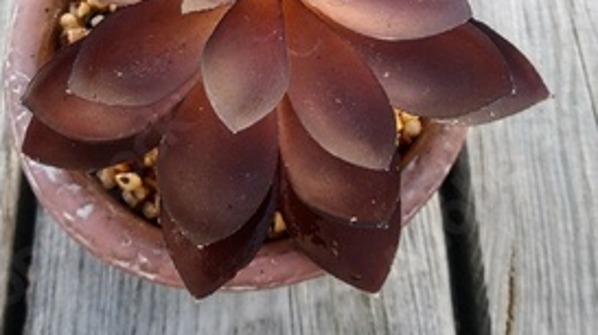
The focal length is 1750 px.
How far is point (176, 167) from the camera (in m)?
0.403
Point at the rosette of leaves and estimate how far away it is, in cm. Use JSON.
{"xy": [268, 27], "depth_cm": 39.9}
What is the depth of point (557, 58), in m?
0.519
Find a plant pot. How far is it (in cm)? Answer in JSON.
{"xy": [132, 228], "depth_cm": 44.4}
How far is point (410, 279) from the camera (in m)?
0.493
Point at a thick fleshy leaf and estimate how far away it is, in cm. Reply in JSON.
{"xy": [391, 1], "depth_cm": 39.9}
